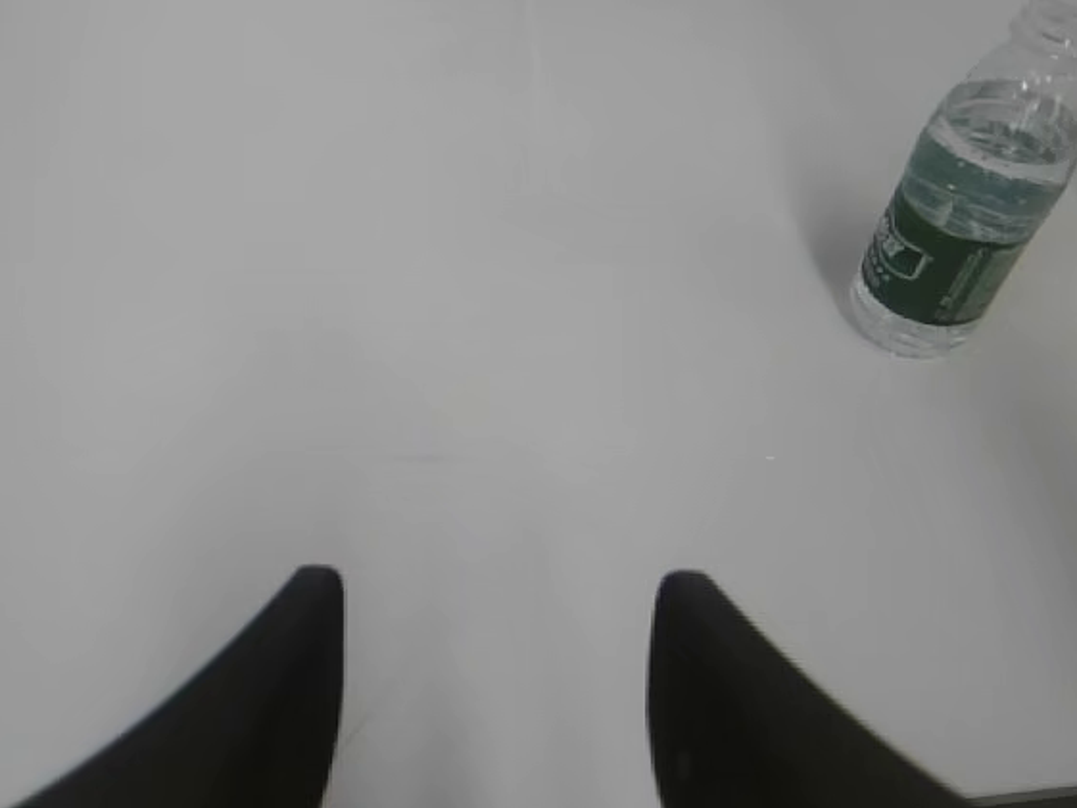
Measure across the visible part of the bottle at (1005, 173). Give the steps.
Physical span ≈ 5.9 cm
Edges: (928, 123), (1055, 206)
Span in pixels = √((1055 − 928)² + (206 − 123)²) = 152 px
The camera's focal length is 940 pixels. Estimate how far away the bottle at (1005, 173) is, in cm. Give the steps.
Depth = focal length × physical span / span in pixels = 940 × 5.9 / 152 = 36.5 cm
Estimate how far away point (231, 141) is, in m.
0.556
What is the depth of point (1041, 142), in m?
0.362
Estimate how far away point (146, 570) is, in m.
0.379
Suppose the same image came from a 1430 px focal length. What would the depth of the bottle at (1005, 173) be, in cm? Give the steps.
Depth = focal length × physical span / span in pixels = 1430 × 5.9 / 152 = 55.5 cm
